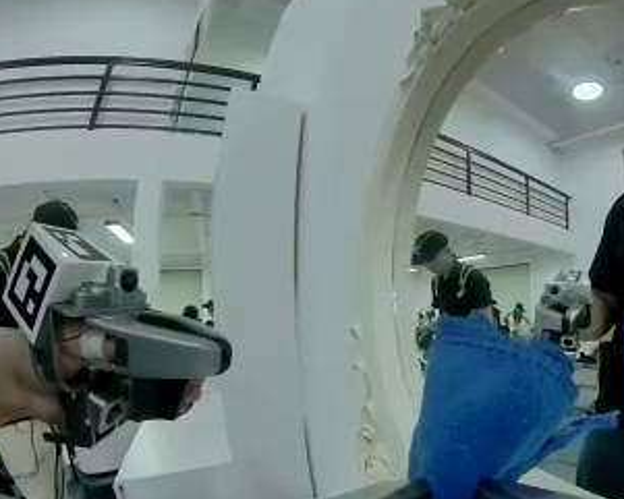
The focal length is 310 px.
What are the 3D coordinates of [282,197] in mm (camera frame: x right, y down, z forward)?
(-97, -170, 1116)

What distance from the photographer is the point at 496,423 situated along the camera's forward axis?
0.261ft

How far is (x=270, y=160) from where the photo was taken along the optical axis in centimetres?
112.9

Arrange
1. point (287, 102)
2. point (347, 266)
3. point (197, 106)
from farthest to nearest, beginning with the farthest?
point (197, 106) → point (287, 102) → point (347, 266)

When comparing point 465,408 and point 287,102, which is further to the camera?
point 287,102

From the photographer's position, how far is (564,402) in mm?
76

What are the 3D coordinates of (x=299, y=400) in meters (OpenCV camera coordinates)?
(-0.066, 0.481, 0.984)

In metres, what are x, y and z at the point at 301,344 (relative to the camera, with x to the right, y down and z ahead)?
(-0.044, 0.302, 1.023)

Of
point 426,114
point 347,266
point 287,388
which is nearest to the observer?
point 426,114

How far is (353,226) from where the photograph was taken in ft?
2.26

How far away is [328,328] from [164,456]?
29.74 inches

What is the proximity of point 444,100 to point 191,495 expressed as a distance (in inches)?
45.96

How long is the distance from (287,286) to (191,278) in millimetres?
3967

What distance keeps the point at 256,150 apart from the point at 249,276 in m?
0.42

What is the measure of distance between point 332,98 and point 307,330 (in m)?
0.68

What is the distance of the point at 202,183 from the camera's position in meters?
3.49

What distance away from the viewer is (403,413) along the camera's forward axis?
0.37 m

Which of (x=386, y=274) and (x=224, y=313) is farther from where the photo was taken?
(x=224, y=313)

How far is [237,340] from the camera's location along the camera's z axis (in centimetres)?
98.1

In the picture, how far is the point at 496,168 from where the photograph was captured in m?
4.12

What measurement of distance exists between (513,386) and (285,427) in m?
1.02

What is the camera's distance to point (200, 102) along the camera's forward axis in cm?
377.6

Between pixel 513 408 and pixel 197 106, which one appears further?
pixel 197 106
